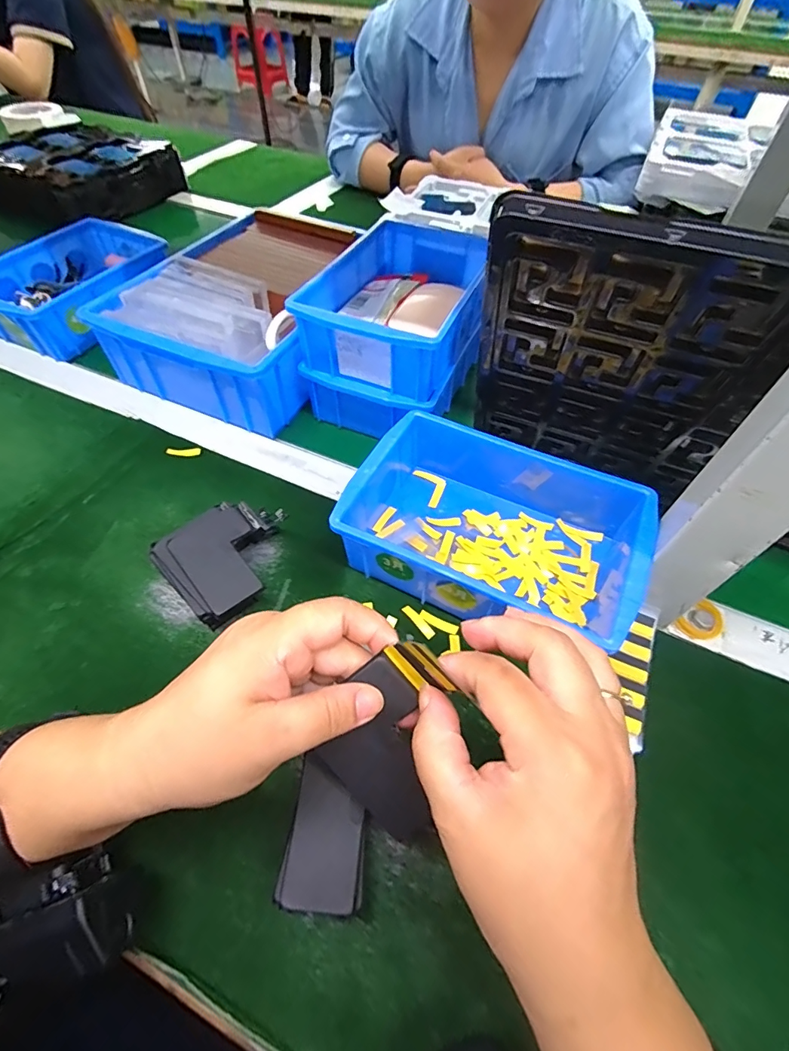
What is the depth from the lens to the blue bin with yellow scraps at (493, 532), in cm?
33.9
